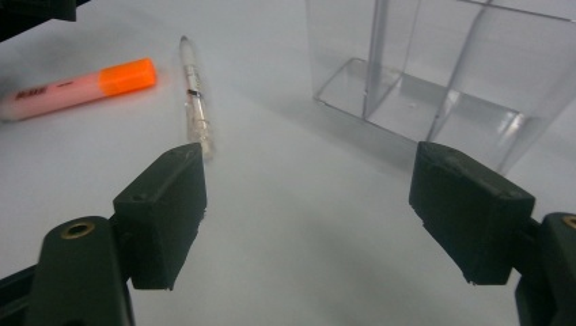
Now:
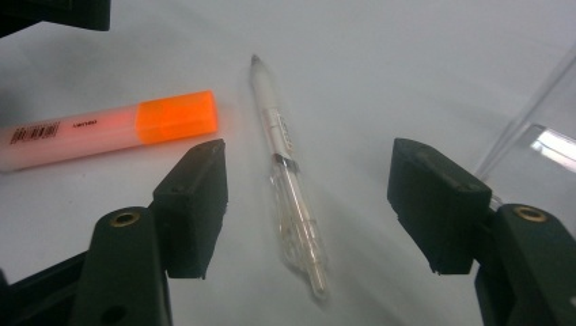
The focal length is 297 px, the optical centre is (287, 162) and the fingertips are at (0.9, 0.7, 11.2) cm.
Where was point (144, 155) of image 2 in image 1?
[107, 104]
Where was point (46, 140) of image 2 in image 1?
[39, 96]
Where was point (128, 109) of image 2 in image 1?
[93, 74]
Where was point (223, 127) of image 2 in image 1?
[159, 81]
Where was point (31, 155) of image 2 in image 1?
[30, 107]
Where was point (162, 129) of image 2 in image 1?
[117, 85]
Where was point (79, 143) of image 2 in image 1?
[62, 97]
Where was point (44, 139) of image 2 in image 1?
[38, 95]
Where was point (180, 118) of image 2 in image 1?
[129, 77]
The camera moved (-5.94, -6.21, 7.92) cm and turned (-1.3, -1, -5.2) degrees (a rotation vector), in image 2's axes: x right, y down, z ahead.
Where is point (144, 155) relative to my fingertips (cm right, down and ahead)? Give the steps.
In image 1: (107, 104)
Lens distortion: small
With the camera's turn undone = (107, 104) rotated by (1.3, 1, 5.2) degrees = (119, 82)
Parallax in y = 82 - 155 = -73 px
Pixels from centre = 82 - 162 = -80 px
Depth = (focal length * move down - pixels from centre * move ahead) / parallax = (297 * (-6.21) - (-80) * 7.92) / (-73) = (-1844.37 - (-633.6)) / (-73) = -1210.77 / (-73) = 16.6 cm
Right of the camera = (x - centre x) * depth / focal length = (144 - 287) * 16.6 / 297 = -8.0 cm
Down from the camera = (y - centre y) * depth / focal length = (155 - 162) * 16.6 / 297 = -0.4 cm
From the fingertips = (right, down, depth) - fingertips = (-8.0, -0.4, 16.6) - (0.9, 0.7, 11.2) = (-8.9, -1.1, 5.4) cm
If I closed now, would that point be between the fingertips? no
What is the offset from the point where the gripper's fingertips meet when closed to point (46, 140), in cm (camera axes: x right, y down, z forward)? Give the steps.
In image 1: (39, 96)
Lens distortion: small
With the camera's turn undone = (39, 96) rotated by (1.3, 1, 5.2) degrees = (53, 68)
Parallax in y = 68 - 140 = -72 px
Pixels from centre = 68 - 162 = -94 px
Depth = (focal length * move down - pixels from centre * move ahead) / parallax = (297 * (-6.21) - (-94) * 7.92) / (-72) = (-1844.37 - (-744.48)) / (-72) = -1099.89 / (-72) = 15.3 cm
Right of the camera: about -12.6 cm
Down from the camera: about -1.2 cm
From the fingertips = (right, down, depth) - fingertips = (-12.6, -1.2, 15.3) - (0.9, 0.7, 11.2) = (-13.5, -1.9, 4.1) cm
If I closed now, would that point be between the fingertips? no
